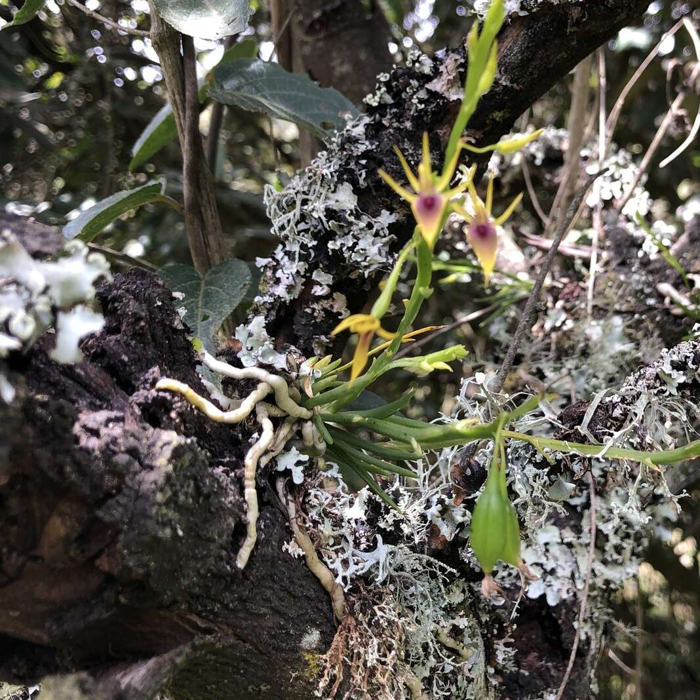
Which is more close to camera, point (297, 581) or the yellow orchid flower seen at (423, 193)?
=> The yellow orchid flower seen at (423, 193).
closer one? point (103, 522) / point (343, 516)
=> Point (103, 522).
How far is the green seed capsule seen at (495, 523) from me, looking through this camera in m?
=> 0.220 m.
